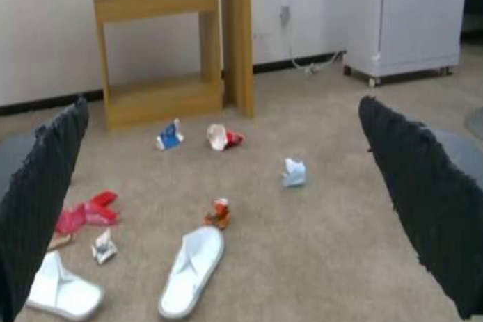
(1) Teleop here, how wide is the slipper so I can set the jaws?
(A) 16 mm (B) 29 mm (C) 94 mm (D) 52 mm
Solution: (C) 94 mm
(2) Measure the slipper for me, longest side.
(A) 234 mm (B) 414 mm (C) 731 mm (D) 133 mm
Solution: (A) 234 mm
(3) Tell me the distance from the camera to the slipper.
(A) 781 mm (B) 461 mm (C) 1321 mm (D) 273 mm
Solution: (A) 781 mm
